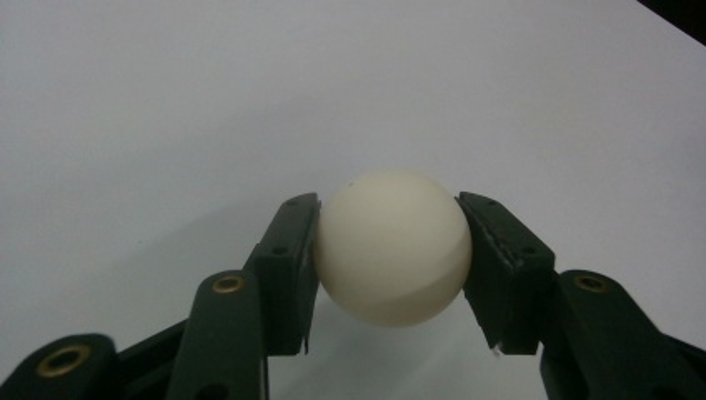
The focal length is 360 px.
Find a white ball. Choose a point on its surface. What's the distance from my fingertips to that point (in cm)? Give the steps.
Where the fingertips would meet: at (383, 224), depth ≈ 11.4 cm
White ball: at (393, 234), depth ≈ 6.9 cm
Ahead = object depth - fingertip depth = 6.9 - 11.4 = -4.5 cm
Right of the fingertips ≈ -0.2 cm
Down from the fingertips ≈ -0.1 cm
Distance = sqrt(ahead^2 + right^2 + down^2) = sqrt((-4.5)^2 + (-0.2)^2 + (-0.1)^2) = 4.5 cm
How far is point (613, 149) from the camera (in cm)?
22.6
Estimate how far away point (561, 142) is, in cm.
21.8
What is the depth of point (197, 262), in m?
0.136
